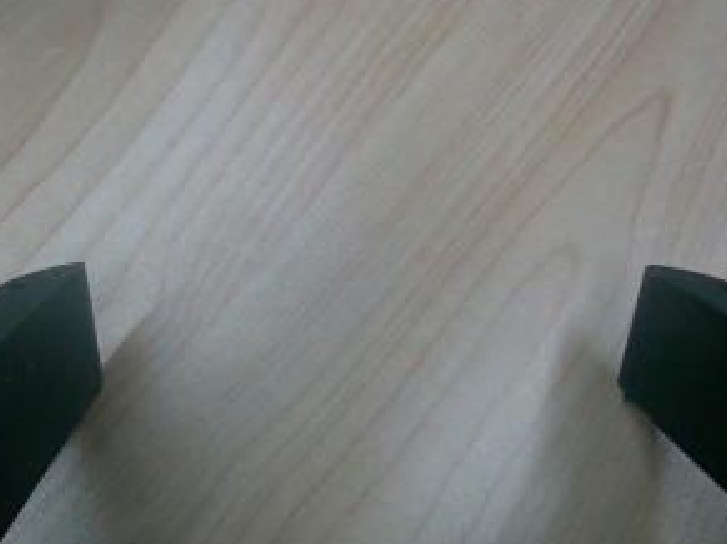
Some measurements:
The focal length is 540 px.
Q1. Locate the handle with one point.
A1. I can't see the handle here.

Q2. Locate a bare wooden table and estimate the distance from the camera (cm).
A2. (348, 131), 14.1 centimetres

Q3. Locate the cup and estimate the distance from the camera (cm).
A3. This photo doesn't show any cup.

